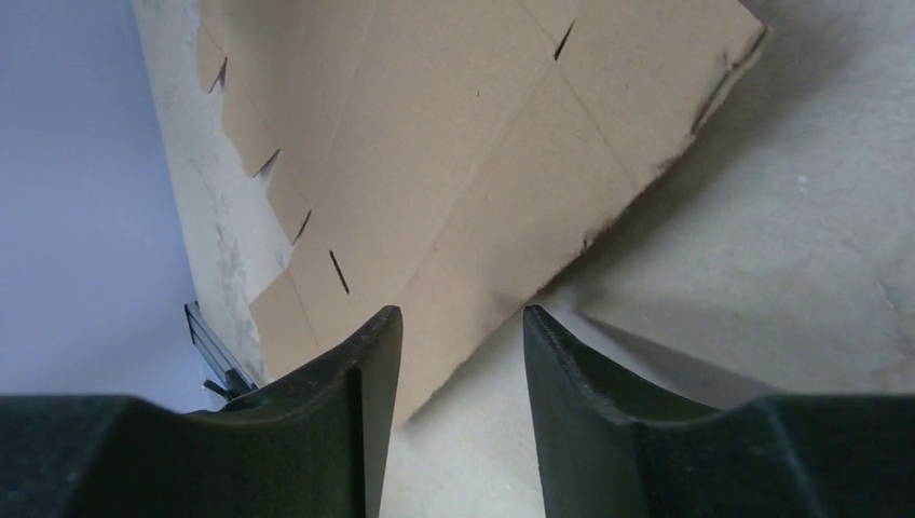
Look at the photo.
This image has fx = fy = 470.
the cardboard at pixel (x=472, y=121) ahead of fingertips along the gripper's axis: 0.063 m
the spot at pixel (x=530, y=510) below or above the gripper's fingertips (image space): below
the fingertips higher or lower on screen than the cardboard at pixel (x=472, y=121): lower
